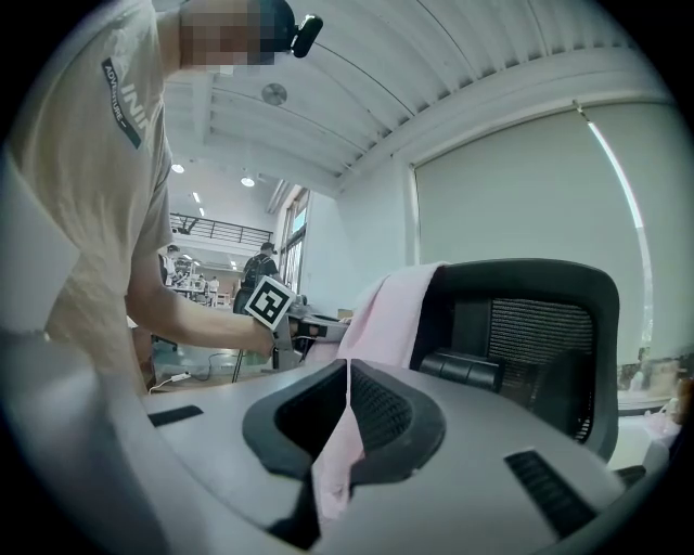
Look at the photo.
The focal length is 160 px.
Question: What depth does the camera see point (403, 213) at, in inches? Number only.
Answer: 54.2

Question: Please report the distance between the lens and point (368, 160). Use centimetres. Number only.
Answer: 174.7

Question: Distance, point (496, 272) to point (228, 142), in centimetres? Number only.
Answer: 260.2

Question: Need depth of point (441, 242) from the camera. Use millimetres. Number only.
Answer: 1287

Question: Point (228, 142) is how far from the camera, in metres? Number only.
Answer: 1.371

